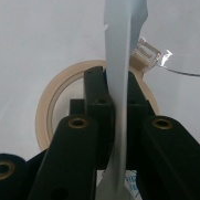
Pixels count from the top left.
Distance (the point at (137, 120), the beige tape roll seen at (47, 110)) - 3.0 inches
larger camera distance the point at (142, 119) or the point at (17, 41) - The point at (17, 41)
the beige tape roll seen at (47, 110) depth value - 5.8 inches
